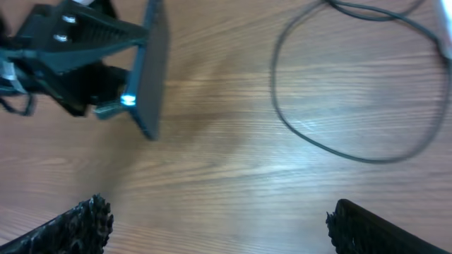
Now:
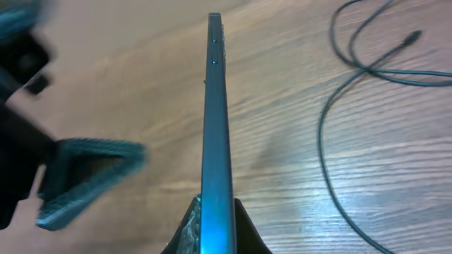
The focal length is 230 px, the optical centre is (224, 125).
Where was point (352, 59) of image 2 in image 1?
out of view
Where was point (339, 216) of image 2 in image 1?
[274, 110]
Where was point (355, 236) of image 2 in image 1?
[281, 122]
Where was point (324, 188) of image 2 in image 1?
[269, 91]
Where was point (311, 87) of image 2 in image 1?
[282, 12]
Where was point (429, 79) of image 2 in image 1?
[372, 13]
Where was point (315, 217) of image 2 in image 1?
[259, 110]
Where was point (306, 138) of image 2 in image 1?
[267, 55]
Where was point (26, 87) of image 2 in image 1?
moved
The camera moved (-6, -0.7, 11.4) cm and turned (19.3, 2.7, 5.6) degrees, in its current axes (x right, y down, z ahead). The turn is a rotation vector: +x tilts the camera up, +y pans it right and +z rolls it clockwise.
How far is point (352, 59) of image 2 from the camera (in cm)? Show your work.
In image 1: out of view, so can't triangulate
Depth ≈ 34.0 cm
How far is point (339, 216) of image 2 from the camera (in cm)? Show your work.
In image 1: (274, 110)
Lens distortion: small
Without the rotation = (274, 110) rotated by (-19.3, -2.7, -5.6) degrees = (266, 184)
Parallax in x = 266 − 339 = -73 px
Pixels from centre = 266 − 224 = 42 px
Depth = (focal length × move right − pixels from centre × move ahead) / parallax = (230 × (-6) − 42 × 11.4) / (-73) = (-1380 − 478.8) / (-73) = -1858.8 / (-73) = 25.5 cm
